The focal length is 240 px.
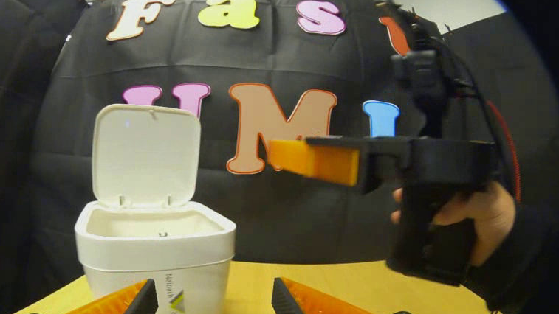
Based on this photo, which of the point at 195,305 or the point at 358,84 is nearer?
the point at 195,305

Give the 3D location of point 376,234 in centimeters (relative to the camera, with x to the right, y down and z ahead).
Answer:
(35.5, 28.9, 72.4)

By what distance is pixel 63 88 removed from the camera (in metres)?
0.579

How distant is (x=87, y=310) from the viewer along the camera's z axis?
0.058m

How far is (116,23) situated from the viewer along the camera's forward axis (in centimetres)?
64.2

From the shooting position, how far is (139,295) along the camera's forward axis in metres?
0.090

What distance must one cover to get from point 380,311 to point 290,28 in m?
0.985

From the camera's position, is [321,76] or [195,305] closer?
[195,305]

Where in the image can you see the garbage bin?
(155, 276)

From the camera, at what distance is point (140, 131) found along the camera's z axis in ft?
1.045

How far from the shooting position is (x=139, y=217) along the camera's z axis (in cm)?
31.8

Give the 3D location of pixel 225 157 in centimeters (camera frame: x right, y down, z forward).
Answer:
(-15.7, 0.1, 67.1)

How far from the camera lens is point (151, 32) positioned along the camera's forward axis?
660 mm

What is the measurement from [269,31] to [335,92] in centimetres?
33.1

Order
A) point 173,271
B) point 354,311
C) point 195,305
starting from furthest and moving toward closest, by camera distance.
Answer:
point 195,305
point 173,271
point 354,311

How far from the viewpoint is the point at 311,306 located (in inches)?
3.89

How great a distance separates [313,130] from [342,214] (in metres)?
0.314

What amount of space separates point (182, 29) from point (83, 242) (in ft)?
2.757
